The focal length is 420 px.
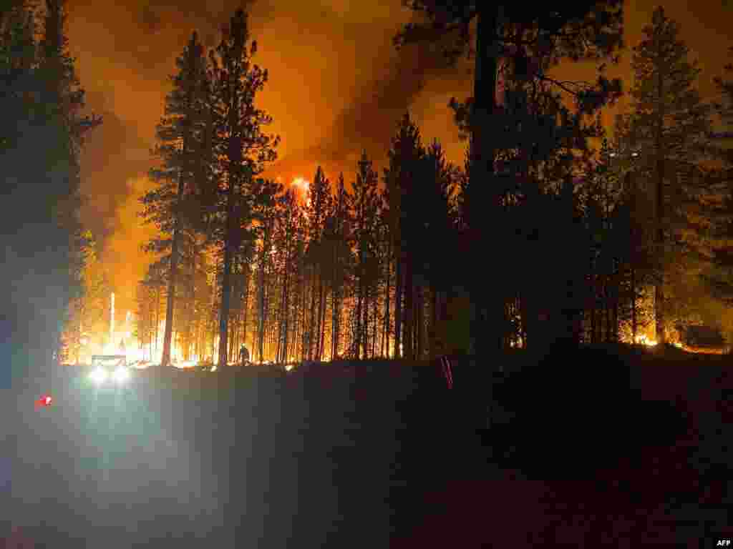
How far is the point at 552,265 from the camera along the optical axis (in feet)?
36.3

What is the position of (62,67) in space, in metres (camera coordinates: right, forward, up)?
(-15.66, 21.66, 10.68)

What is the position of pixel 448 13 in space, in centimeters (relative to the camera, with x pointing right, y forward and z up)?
(178, 914, 569)

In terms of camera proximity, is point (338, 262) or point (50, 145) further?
point (338, 262)

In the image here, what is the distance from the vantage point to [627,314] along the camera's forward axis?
98.3ft

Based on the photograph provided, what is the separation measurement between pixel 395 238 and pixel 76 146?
1809cm

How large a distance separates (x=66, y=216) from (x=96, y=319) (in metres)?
36.5

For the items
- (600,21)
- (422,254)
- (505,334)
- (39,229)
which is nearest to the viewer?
(600,21)

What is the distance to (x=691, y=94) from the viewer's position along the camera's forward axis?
26.0 meters

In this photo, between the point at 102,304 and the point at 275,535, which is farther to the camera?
the point at 102,304

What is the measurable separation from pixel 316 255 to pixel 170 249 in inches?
544

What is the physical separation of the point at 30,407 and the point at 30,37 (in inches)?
533

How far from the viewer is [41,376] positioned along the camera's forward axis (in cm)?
1767

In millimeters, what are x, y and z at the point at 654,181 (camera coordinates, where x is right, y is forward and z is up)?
(18144, 26469, 5883)

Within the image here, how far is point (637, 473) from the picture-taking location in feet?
20.9

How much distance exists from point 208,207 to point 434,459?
2100 centimetres

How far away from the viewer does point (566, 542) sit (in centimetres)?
458

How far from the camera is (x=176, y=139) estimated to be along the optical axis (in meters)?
28.2

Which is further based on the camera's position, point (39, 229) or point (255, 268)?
point (255, 268)

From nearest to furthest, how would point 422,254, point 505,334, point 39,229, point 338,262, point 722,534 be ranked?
1. point 722,534
2. point 505,334
3. point 39,229
4. point 422,254
5. point 338,262

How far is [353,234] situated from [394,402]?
74.0 feet

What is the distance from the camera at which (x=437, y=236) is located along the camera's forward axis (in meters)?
24.9

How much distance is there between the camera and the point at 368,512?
5.48 meters
